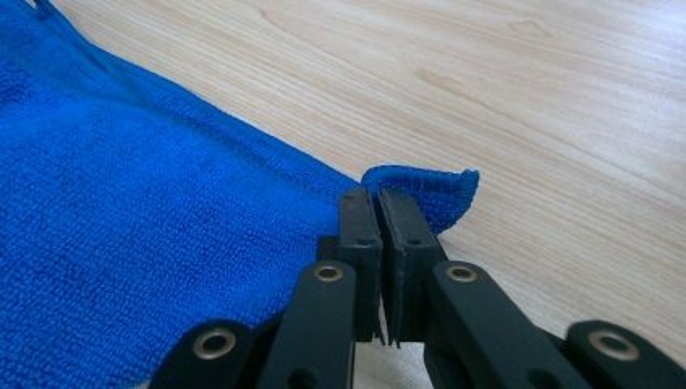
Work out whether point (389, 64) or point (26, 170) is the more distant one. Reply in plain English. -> Farther: point (389, 64)
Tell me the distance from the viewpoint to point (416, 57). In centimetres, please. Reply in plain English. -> Somewhere near 17.0 cm.
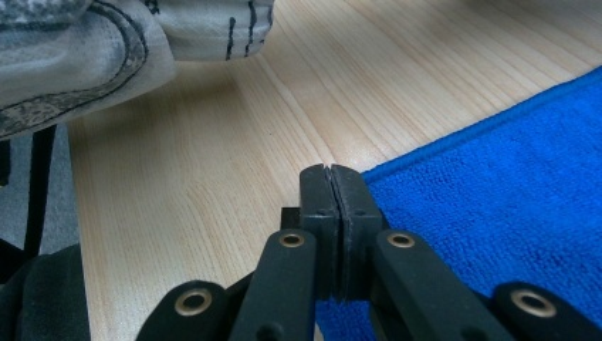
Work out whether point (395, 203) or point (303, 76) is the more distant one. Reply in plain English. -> Farther: point (303, 76)
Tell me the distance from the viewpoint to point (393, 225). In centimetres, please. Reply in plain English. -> Somewhere near 12.4 cm.
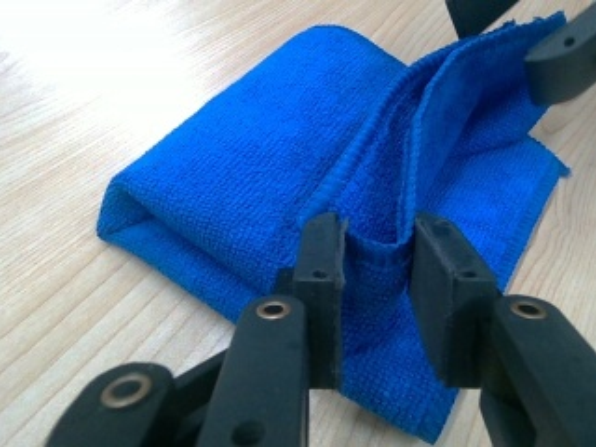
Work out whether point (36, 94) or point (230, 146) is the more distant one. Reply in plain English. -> Farther: point (36, 94)
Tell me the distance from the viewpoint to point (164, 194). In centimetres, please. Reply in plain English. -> Somewhere near 14.2 cm.
